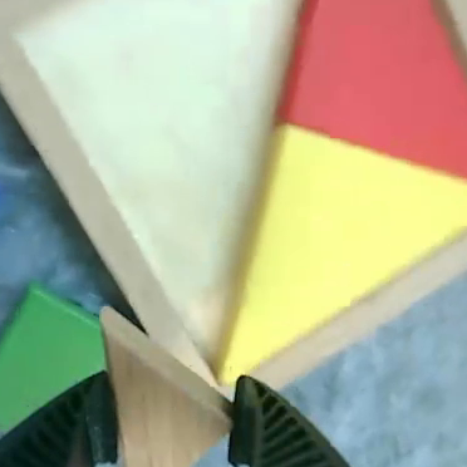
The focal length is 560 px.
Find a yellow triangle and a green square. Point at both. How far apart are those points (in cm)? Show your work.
Yellow triangle: at (352, 214), depth: about 14.9 cm
Green square: at (50, 348), depth: about 14.1 cm
Offset across the image: about 8.5 cm
Depth offset = 14.9 - 14.1 = 0.8 cm
Straight-line distance = sqrt(offset across the image^2 + depth offset^2) = sqrt(8.5^2 + 0.8^2) = 8.5 cm
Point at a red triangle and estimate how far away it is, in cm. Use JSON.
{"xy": [377, 79], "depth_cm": 14.6}
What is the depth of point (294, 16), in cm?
14.7
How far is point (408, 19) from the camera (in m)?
0.15
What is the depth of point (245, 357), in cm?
14.9
